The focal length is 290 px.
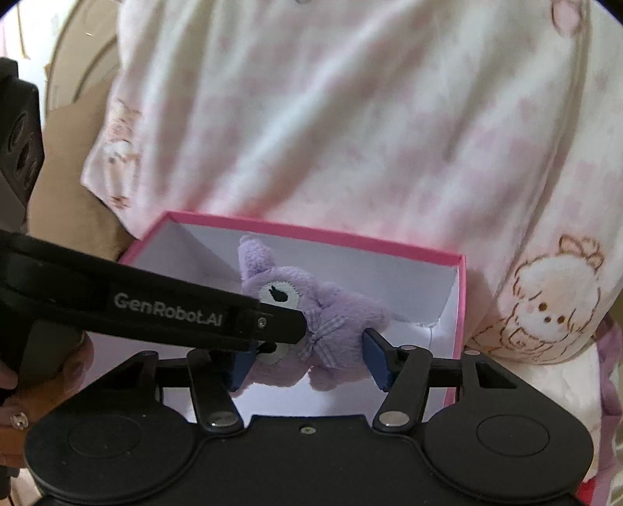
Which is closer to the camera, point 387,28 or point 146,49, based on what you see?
point 387,28

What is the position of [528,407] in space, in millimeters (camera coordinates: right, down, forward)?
(54, 33, 49)

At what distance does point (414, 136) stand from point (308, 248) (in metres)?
0.12

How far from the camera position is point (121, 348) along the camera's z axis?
242 millimetres

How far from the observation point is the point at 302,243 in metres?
0.23

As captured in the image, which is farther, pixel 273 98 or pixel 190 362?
pixel 273 98

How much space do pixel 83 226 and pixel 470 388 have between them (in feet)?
1.70

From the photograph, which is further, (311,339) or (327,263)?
(327,263)

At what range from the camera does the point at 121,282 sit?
60 millimetres

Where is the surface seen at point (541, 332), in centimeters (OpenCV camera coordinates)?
(19.6, 5.3, 18.1)

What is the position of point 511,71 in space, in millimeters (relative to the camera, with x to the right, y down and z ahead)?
(130, -127, 117)

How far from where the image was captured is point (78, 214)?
1.206 feet

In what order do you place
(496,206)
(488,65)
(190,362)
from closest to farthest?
(190,362)
(488,65)
(496,206)

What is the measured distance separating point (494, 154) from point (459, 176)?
3.1cm

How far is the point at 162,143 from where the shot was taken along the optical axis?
246 mm

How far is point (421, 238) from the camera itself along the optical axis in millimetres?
206

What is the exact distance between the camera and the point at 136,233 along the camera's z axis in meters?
0.33

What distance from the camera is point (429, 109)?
161 mm

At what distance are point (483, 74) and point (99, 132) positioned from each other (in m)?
0.47

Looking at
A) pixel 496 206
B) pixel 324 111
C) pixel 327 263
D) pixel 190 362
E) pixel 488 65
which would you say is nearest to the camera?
pixel 190 362

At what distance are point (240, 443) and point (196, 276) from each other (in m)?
0.32

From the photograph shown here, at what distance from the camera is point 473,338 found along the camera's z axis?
0.23 m

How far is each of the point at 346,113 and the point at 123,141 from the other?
255 mm
